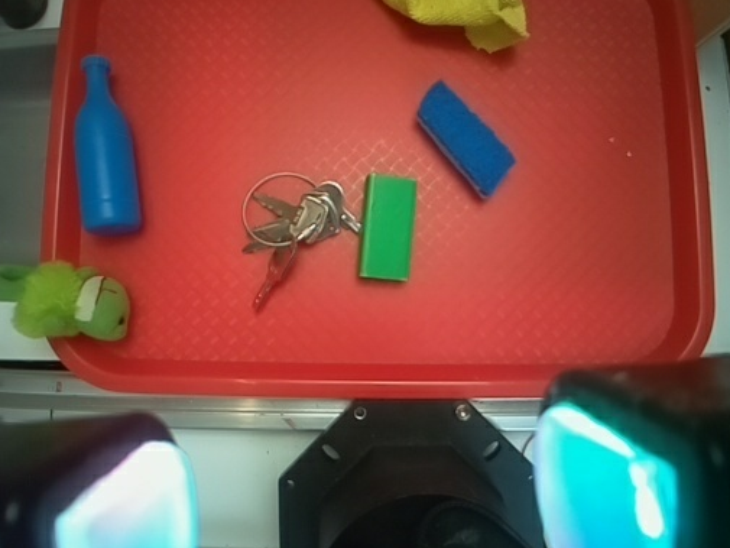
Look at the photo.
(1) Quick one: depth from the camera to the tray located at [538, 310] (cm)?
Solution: ~30.6 cm
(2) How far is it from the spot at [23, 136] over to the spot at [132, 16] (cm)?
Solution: ~11.1 cm
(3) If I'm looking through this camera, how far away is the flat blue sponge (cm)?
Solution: ~29.7 cm
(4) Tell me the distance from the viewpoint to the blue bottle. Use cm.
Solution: ~28.5 cm
